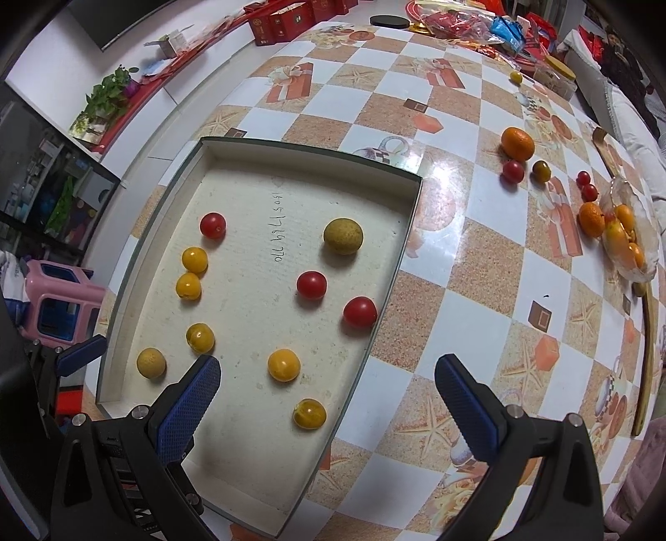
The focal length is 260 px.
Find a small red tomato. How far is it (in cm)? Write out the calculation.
Pixel: (311, 284)
Edge pixels: (296, 285), (326, 285)
Size in pixels = 326 - 296 = 30 px
True size ≈ 2.0 cm
Depth = focal length · true size / size in pixels = 260 · 2.0 / 30 = 17.3 cm
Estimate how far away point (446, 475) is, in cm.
14.1
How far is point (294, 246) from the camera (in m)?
0.193
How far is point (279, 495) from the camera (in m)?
0.153
